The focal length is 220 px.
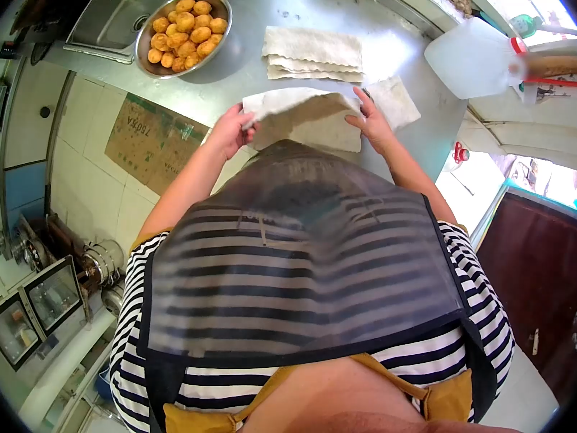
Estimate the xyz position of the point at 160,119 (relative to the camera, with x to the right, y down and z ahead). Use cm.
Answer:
(-81.4, -60.3, 114.0)

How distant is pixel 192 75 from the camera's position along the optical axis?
0.455 m

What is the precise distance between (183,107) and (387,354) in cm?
61.5

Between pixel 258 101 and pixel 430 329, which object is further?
pixel 258 101

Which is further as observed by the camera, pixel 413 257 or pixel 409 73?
pixel 409 73

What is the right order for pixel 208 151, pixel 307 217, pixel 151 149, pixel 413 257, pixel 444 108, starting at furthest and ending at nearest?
pixel 151 149
pixel 444 108
pixel 208 151
pixel 307 217
pixel 413 257

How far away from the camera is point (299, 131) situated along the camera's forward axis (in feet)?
1.619

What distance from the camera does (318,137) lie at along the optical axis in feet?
1.627

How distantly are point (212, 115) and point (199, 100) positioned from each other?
0.058 m

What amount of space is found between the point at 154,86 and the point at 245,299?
23.90 inches

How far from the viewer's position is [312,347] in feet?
0.391

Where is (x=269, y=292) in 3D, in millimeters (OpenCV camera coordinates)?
(-14, 55, 153)

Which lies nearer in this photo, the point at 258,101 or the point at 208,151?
the point at 208,151

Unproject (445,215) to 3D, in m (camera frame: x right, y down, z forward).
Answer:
(0.260, 0.001, 0.302)

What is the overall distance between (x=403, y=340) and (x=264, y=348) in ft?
0.301

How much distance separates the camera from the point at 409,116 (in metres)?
0.470

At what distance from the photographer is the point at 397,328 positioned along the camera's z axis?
0.402ft

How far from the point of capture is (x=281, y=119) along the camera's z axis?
48.8 cm

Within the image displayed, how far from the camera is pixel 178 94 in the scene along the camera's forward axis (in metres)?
0.466

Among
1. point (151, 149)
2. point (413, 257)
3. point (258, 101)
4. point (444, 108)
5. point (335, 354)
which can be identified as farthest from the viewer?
point (151, 149)

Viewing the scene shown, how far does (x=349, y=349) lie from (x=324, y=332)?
0.066 ft

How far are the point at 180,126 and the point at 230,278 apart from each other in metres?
1.294

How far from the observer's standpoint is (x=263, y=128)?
499 millimetres
